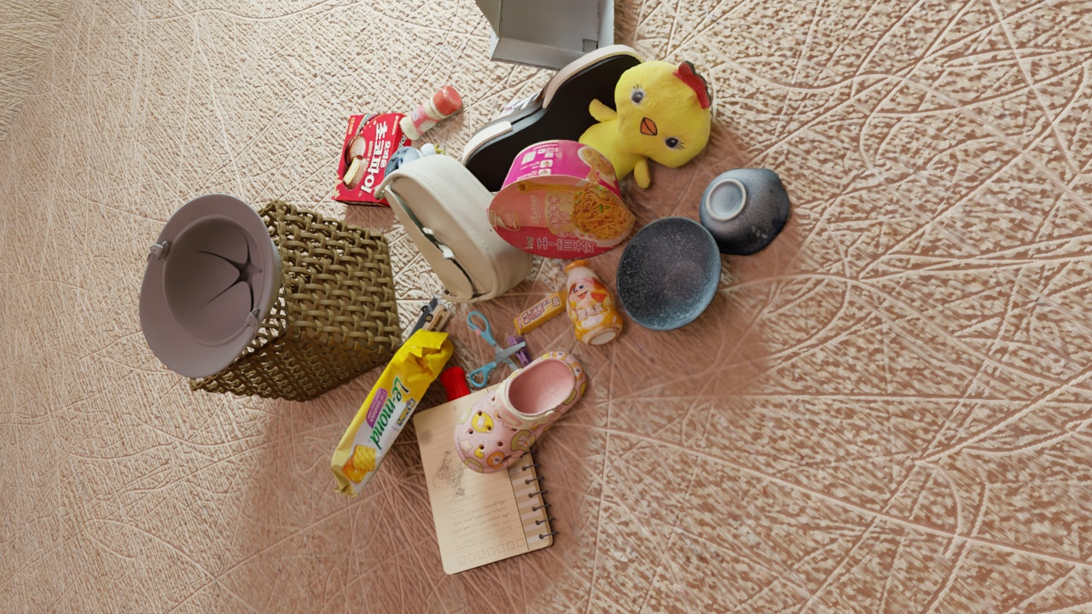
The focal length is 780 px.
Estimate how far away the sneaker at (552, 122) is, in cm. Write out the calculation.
Edge pixels: (473, 173), (639, 54)
Actual size across the line of sight ≈ 28.2 cm
Size in pixels = √((639 - 473)² + (173 - 54)²) = 204 px
Depth = focal length × actual size / size in pixels = 780 × 28.2 / 204 = 107.8 cm
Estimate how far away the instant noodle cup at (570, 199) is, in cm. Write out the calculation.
Edge pixels: (487, 212), (631, 212)
Actual size across the line of sight ≈ 18.5 cm
Size in pixels = 631 - 487 = 144 px
Depth = focal length × actual size / size in pixels = 780 × 18.5 / 144 = 100.2 cm
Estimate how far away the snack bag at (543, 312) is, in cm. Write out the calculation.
Edge pixels: (514, 326), (566, 295)
Actual size across the line of sight ≈ 8.3 cm
Size in pixels = √((566 - 514)² + (326 - 295)²) = 61 px
Depth = focal length × actual size / size in pixels = 780 × 8.3 / 61 = 106.1 cm
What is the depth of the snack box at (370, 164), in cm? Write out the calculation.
Edge pixels: (372, 114), (372, 205)
Actual size across the line of sight ≈ 15.6 cm
Size in pixels = 205 - 114 = 91 px
Depth = focal length × actual size / size in pixels = 780 × 15.6 / 91 = 133.7 cm
